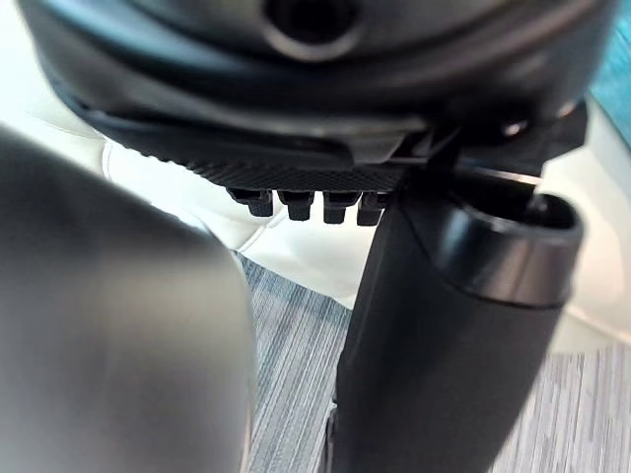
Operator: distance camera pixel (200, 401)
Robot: 9.3 cm.
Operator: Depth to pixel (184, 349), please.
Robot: 9.1 cm.
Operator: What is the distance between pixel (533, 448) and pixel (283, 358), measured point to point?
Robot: 89.5 cm.
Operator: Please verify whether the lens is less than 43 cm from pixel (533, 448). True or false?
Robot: False.
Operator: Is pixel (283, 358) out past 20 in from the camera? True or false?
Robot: True.
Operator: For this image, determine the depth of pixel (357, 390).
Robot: 7.1 cm.
